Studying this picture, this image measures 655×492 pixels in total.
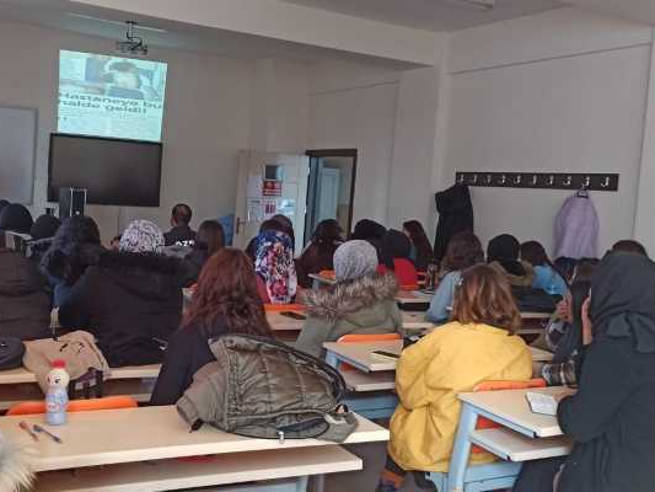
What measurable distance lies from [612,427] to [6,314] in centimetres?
236

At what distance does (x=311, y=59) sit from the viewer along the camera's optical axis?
9.85 m

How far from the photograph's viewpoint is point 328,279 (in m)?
5.91

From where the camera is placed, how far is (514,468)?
2.95 meters

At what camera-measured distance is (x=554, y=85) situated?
6737 millimetres

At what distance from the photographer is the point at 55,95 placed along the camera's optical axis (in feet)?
29.2

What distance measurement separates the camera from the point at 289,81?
10.1m

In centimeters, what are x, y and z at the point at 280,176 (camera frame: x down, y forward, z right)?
(-92, 991, -62)

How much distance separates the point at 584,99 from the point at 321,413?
511cm

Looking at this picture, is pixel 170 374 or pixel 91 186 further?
pixel 91 186

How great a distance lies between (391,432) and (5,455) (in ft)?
6.09

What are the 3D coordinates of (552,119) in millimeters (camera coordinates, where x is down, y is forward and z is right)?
(-1131, 6760, 2017)

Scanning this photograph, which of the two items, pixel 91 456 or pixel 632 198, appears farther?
pixel 632 198

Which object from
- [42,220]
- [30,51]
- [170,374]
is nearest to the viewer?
[170,374]

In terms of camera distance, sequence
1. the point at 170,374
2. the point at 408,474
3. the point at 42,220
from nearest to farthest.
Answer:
the point at 170,374, the point at 408,474, the point at 42,220

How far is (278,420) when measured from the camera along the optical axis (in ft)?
7.18

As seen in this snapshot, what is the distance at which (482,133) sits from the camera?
24.7 ft

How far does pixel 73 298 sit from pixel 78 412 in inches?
49.4

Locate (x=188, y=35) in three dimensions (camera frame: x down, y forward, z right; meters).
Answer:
(-2.48, 8.73, -1.63)

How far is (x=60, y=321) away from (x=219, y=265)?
4.04 feet

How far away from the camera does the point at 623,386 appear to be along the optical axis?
7.62 ft

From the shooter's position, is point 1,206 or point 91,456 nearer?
point 91,456

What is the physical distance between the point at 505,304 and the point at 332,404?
1.03 metres
